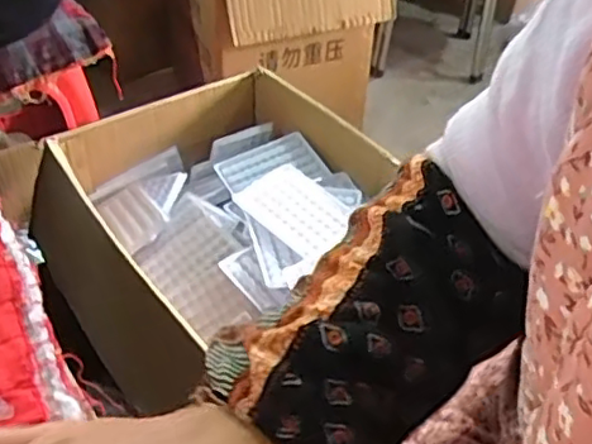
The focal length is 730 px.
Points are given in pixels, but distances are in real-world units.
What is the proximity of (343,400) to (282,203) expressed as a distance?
56.8cm

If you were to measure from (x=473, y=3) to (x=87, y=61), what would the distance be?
1277mm

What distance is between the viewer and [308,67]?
1624mm

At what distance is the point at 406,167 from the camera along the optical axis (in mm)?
385

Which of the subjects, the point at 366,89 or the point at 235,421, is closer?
the point at 235,421

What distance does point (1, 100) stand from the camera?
45.45 inches

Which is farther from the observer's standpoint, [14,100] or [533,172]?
[14,100]

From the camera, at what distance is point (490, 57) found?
2.022 meters

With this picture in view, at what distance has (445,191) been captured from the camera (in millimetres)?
358

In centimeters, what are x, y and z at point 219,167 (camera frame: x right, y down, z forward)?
(-10.0, -7.1, 95.4)

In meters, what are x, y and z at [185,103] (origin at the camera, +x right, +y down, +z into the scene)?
(-0.150, -0.161, 0.993)

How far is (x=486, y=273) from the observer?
1.124ft

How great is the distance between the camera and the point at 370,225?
359mm

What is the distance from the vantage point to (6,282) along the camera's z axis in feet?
1.346

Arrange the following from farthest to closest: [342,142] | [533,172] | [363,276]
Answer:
1. [342,142]
2. [363,276]
3. [533,172]

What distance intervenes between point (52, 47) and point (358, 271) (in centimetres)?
99.7

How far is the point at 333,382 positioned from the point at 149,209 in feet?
2.073

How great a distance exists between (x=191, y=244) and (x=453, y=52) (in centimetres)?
152.2

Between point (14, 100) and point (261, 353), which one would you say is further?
point (14, 100)

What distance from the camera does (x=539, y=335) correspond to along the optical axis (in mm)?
216

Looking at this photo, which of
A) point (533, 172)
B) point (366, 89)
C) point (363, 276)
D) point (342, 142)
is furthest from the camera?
point (366, 89)

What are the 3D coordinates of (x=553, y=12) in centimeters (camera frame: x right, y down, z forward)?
(9.3, -7.6, 26.7)

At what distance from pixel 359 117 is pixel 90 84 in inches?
33.06
